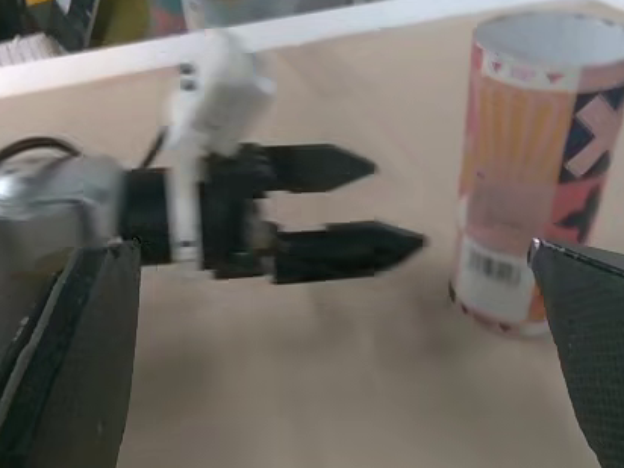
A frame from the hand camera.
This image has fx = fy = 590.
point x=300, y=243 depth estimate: 27 cm
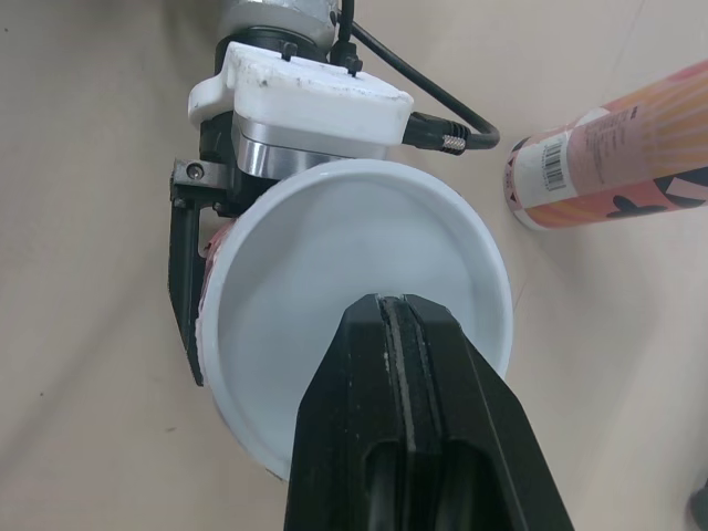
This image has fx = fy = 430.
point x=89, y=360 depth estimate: 19 cm
